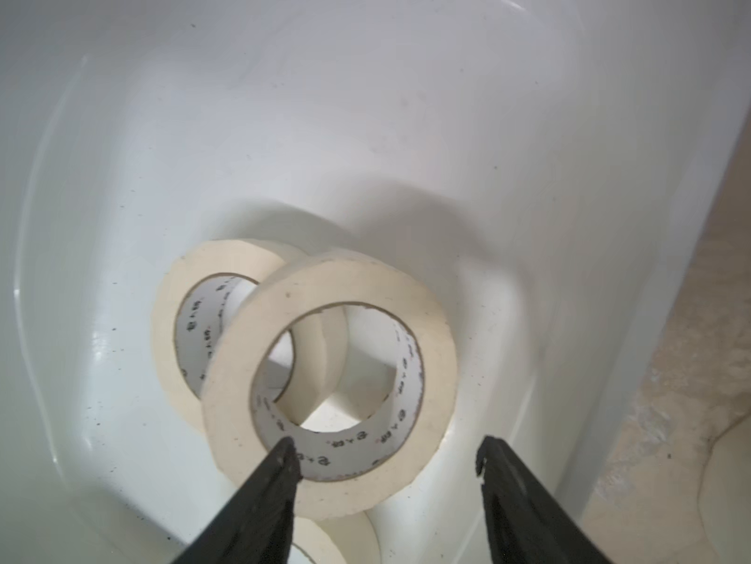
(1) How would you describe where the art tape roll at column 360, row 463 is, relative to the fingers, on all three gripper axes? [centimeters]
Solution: From the current fingertip position, the art tape roll at column 360, row 463 is reached by moving 1.7 centimetres to the left, 6.0 centimetres down and 4.1 centimetres forward.
